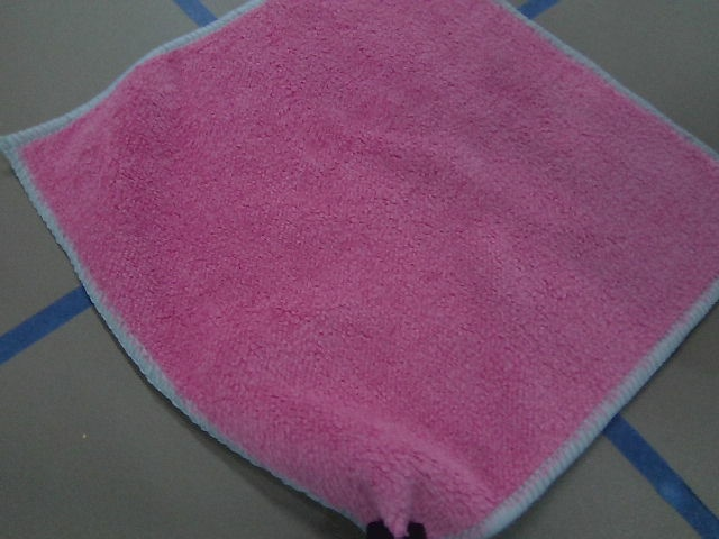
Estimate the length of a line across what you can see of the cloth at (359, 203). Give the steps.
Physical span: about 25.2 cm
Edges: (175, 40), (607, 423)
Span in the image = sqrt((607 - 175)^2 + (423 - 40)^2) = 577 px
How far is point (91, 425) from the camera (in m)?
0.18
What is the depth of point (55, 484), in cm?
17.2
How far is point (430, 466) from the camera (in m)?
0.16
